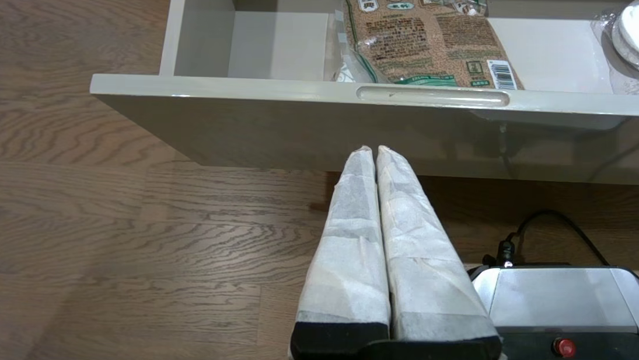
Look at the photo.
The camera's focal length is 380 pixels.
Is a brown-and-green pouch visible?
yes
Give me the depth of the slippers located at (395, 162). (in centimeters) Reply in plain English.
I can't spot any slippers.
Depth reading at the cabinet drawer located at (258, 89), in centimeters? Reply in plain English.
It's roughly 31.8cm from the lens.
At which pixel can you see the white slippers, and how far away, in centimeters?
I'd need a view that shows the white slippers, and this one doesn't.
